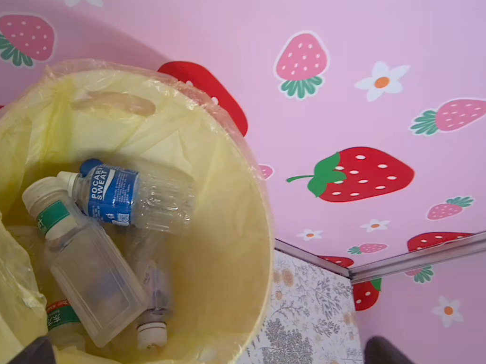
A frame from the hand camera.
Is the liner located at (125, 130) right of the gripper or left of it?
left
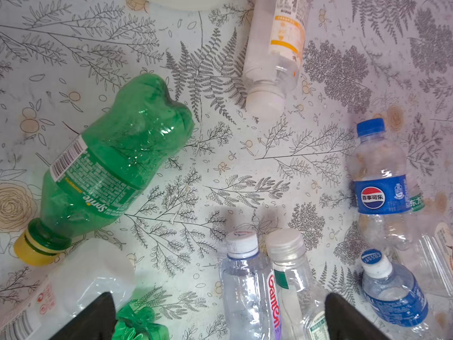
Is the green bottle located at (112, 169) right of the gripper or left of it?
left
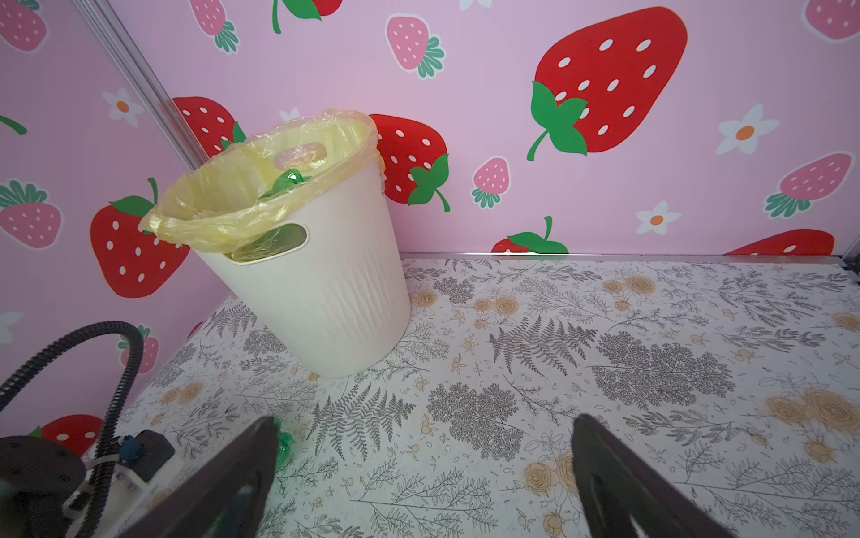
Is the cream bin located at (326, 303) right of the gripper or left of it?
left
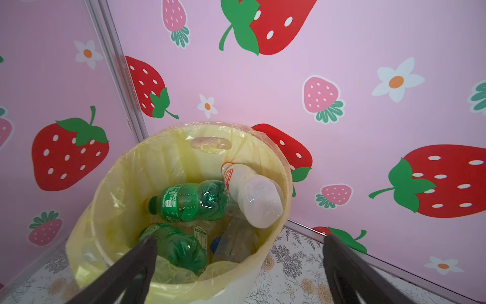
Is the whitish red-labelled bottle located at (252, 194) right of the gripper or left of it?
right
